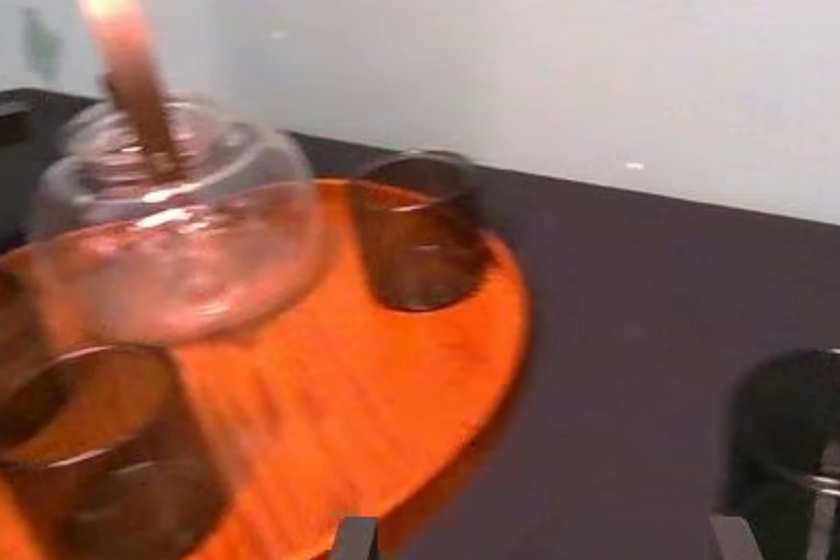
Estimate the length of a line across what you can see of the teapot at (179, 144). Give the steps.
True size ≈ 11.2 cm
Edge pixels: (69, 131), (305, 160)
Size in pixels = √((305 − 69)² + (160 − 131)²) = 238 px
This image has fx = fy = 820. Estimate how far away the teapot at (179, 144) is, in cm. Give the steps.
Distance from the camera = focal length × true size ÷ size in pixels = 820 × 11.2 ÷ 238 = 38.6 cm
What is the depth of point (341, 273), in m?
0.445
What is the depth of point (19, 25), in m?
0.808
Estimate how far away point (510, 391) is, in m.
0.335
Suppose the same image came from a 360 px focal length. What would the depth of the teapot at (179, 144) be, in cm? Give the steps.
Distance from the camera = focal length × true size ÷ size in pixels = 360 × 11.2 ÷ 238 = 16.9 cm
